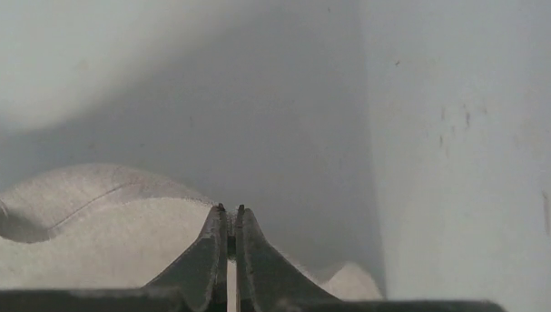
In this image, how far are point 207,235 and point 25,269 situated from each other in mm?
260

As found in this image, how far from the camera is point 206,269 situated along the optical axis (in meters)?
0.09

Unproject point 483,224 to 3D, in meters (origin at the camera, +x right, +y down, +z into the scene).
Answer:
(0.129, 0.043, 0.256)

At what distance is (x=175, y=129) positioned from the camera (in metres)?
0.31

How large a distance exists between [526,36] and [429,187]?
3.97 inches

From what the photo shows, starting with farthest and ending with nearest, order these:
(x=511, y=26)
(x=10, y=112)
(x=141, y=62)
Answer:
(x=10, y=112)
(x=141, y=62)
(x=511, y=26)

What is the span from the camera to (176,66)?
304mm

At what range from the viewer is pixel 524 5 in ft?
0.78

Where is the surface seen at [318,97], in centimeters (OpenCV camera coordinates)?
(2.8, -4.0, 27.6)

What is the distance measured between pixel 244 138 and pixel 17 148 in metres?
0.24

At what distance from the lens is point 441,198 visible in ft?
0.86

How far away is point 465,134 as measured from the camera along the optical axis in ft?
0.83

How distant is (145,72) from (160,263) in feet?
0.50

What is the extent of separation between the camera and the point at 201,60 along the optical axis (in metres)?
0.30

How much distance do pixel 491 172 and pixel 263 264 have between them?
210mm

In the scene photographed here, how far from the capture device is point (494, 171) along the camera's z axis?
25.1cm

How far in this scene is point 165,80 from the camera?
1.012 feet

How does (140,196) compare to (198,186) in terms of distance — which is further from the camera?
(198,186)

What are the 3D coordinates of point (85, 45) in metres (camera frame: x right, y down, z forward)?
(-0.164, -0.096, 0.326)

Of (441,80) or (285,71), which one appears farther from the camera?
(285,71)

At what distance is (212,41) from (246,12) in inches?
1.29

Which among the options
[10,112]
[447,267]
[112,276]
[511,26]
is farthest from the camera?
[10,112]

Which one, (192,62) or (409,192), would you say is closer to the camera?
(409,192)
